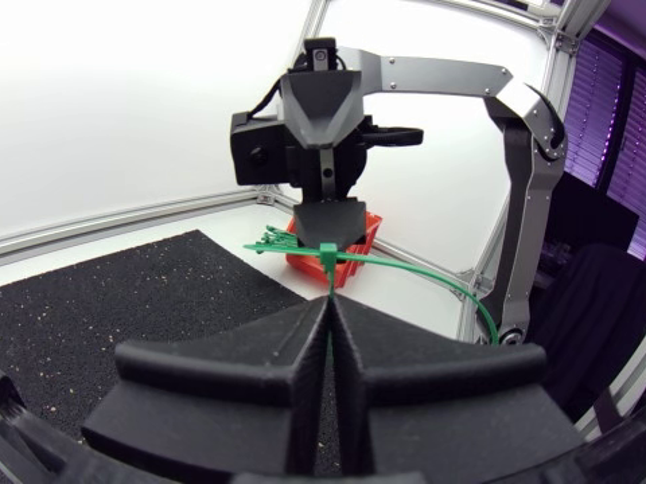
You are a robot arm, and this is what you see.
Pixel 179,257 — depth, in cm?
53.5 centimeters, roughly.
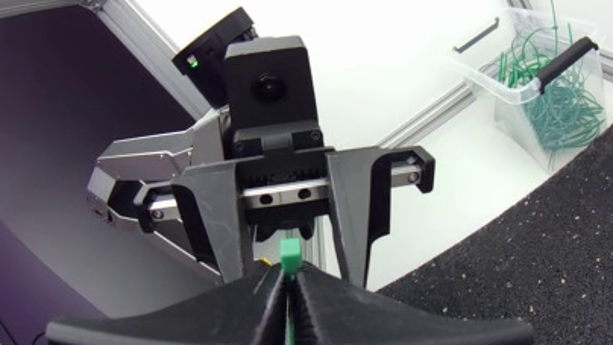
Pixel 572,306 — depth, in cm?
27.3 centimeters, roughly.
